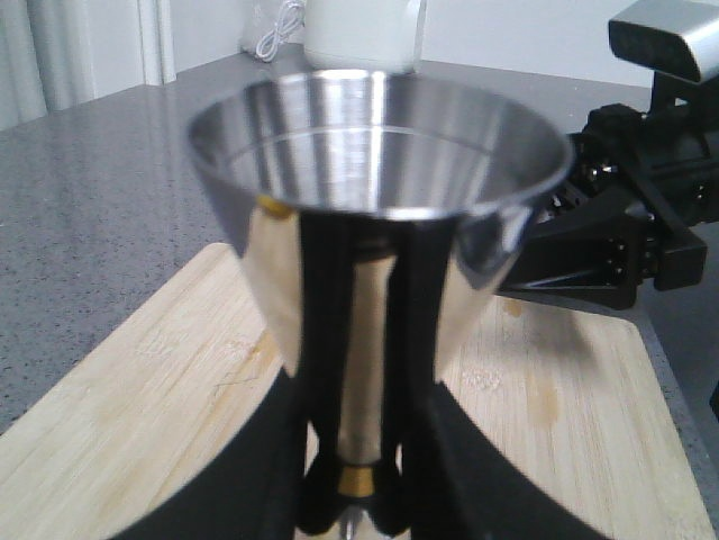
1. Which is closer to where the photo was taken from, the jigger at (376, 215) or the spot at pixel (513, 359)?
jigger at (376, 215)
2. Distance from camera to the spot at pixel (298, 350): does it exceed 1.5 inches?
yep
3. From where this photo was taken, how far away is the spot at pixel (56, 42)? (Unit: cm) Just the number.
66.3
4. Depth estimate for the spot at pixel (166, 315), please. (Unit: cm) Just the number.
30.2
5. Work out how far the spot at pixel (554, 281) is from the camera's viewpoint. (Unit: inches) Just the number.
10.1
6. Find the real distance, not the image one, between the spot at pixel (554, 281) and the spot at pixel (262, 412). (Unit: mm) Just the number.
198
